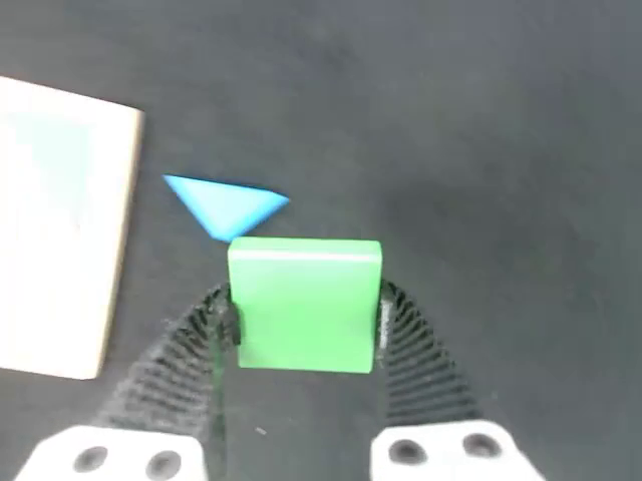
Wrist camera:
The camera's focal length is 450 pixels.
camera range gap the blue triangle at pixel x=226, y=204 over the green square at pixel x=304, y=311: 8.3 centimetres
camera range to the spot at x=125, y=304: 20.7 centimetres
farther from viewpoint the spot at x=470, y=415 vs the spot at x=433, y=237: the spot at x=433, y=237
estimated depth of the spot at x=390, y=163: 22.0 centimetres
Euclidean distance the green square at pixel x=304, y=311 to the spot at x=470, y=415: 5.1 centimetres
